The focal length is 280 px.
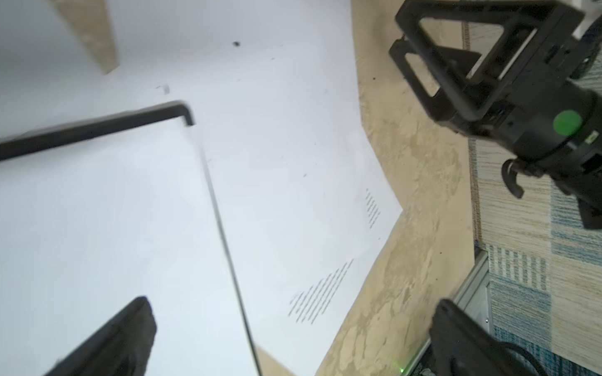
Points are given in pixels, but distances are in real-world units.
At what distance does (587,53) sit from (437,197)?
0.28 meters

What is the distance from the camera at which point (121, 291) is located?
16.8cm

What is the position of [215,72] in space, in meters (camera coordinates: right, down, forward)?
(-0.059, -0.075, 0.184)

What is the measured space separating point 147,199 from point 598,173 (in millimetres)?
294

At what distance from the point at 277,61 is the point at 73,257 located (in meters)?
0.17

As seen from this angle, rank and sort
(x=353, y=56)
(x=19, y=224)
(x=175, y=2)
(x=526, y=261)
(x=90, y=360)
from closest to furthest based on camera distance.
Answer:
(x=90, y=360)
(x=19, y=224)
(x=175, y=2)
(x=353, y=56)
(x=526, y=261)

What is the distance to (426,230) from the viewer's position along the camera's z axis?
1.331 ft

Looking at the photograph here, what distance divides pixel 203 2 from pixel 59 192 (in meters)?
0.13

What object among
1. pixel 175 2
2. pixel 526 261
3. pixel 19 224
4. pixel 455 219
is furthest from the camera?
pixel 526 261

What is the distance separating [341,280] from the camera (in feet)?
0.96

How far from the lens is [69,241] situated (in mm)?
149

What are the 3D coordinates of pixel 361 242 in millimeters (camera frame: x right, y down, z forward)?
(66, 53, 307)

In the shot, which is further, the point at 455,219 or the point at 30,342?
the point at 455,219

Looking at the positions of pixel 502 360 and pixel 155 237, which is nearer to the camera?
pixel 502 360

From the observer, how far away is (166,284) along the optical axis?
0.18m

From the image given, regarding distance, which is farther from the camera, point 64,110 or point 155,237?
point 155,237

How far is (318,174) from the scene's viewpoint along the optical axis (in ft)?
0.84

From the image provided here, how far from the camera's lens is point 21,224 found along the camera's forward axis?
13.7cm

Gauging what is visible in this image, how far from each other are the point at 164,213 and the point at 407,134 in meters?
0.29

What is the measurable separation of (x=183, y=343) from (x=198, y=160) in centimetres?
11.5

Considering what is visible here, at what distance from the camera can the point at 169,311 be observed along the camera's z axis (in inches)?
7.39

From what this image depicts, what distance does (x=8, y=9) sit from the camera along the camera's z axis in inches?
4.80

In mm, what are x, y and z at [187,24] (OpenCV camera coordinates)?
(-73, -99, 169)
